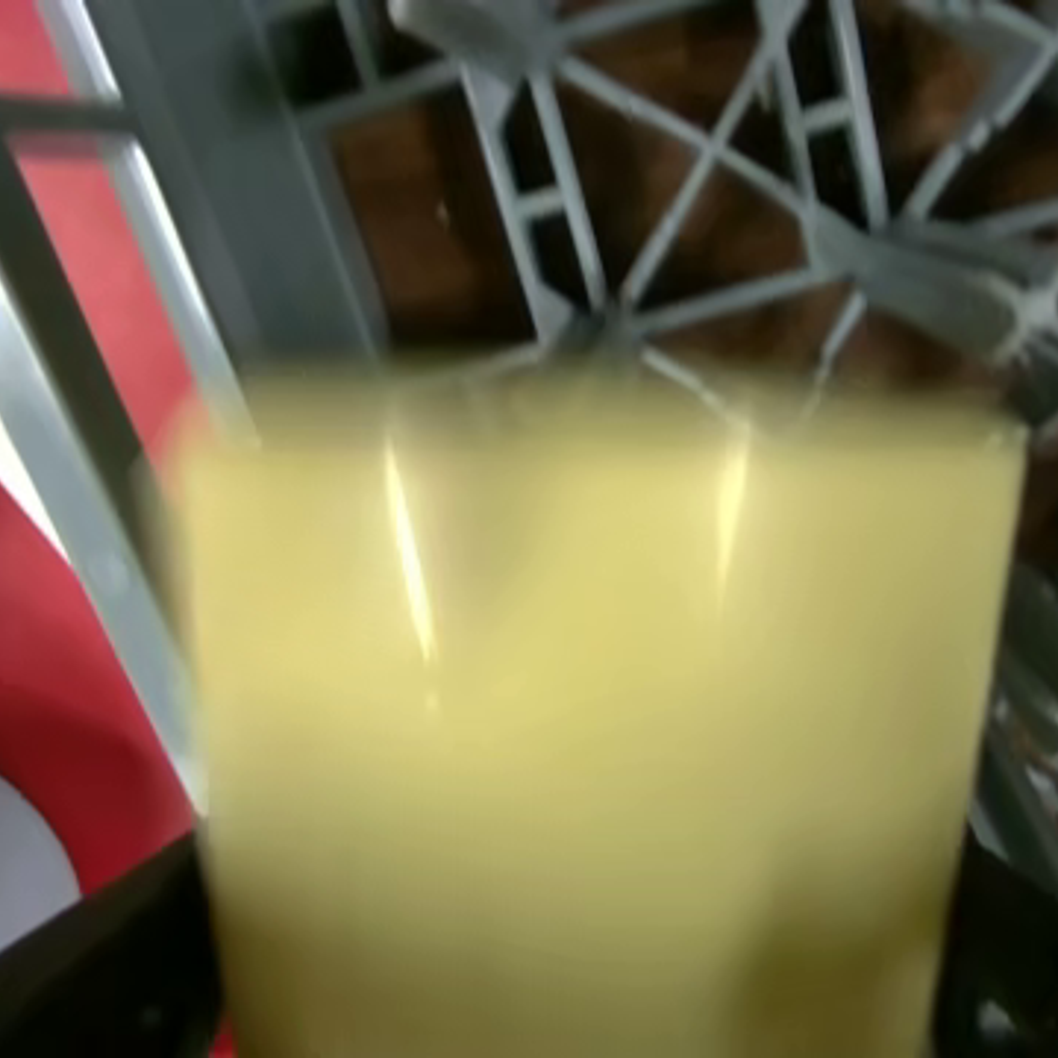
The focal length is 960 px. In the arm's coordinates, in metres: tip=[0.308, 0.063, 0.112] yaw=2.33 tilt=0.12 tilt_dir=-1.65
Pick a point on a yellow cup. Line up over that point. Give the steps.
Yellow cup: pixel (595, 633)
Going straight down, the gripper lands at: (623, 506)
Gap right in the picture ≈ 0.003 m
Gap up in the picture ≈ 0.035 m (as if seen from straight overhead; perspective puts the point's pixel below the landing spot)
Picture right, in the arm's axes = (cos(yaw), sin(yaw)) = (cos(2.33), sin(2.33)) = (-0.688, 0.725)
Picture up, in the arm's axes = (-sin(yaw), cos(yaw)) = (-0.725, -0.688)
Move = gap right × picture right + gap up × picture up = 0.003 × (-0.688, 0.725) + 0.035 × (-0.725, -0.688) = (-0.027, -0.022) m
Target = tip + move = (0.308, 0.063) + (-0.027, -0.022) = (0.281, 0.041) m
Length of the move = √((-0.027)² + (-0.022)²) = 0.035 m
Lined up already (within 0.02 m)? 0.035 ≥ 0.02, so no
